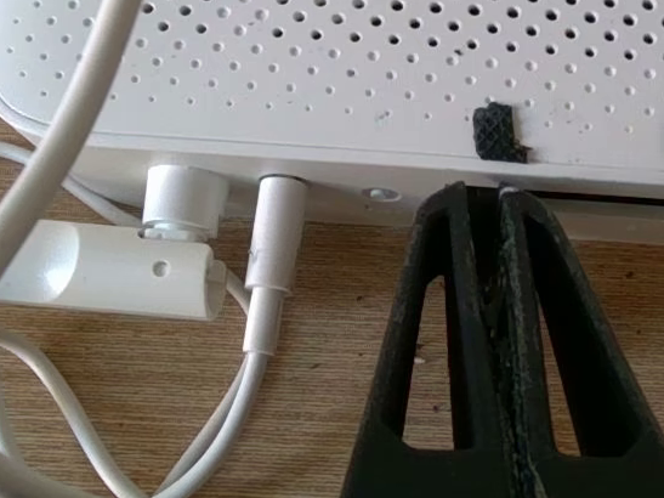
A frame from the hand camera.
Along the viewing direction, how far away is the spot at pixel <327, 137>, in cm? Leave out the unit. 11.7
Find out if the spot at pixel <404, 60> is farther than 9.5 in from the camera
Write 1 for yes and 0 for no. 0
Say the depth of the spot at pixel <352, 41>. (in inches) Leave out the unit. 4.7
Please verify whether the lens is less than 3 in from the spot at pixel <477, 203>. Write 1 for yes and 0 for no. 0
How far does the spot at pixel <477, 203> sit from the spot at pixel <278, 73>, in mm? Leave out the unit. 36
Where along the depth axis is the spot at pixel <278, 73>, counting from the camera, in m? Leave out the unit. 0.120
